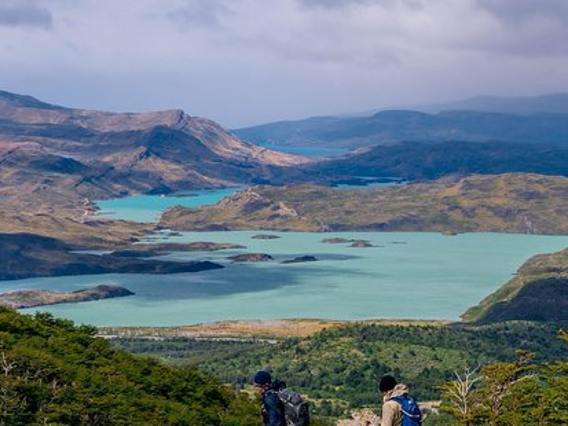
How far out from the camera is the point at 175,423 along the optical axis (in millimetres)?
34648

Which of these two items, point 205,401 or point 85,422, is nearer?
point 85,422

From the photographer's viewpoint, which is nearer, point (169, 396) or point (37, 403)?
point (37, 403)

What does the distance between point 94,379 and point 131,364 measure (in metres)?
8.51

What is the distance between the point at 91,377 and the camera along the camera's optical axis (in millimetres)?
37907

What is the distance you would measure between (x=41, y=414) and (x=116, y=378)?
11298 millimetres

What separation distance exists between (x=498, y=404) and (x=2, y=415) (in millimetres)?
15752

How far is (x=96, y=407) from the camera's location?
31437 mm

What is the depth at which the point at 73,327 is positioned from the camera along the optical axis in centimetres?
5301

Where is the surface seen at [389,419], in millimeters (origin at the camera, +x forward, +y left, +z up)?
(16916, -2046, -4016)

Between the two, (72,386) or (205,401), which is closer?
(72,386)

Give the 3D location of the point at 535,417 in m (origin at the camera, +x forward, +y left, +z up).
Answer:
(21.89, -6.23, -5.08)

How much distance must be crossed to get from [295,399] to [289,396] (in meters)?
0.12

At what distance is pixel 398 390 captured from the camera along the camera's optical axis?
56.5 ft

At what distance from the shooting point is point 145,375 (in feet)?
146

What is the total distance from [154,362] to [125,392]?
13.4 m

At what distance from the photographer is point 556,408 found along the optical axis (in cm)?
2501

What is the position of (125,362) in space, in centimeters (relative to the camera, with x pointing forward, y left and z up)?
(4649, 856, -808)

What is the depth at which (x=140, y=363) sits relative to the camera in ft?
158

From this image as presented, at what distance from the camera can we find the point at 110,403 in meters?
32.7

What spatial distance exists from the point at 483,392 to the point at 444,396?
255cm
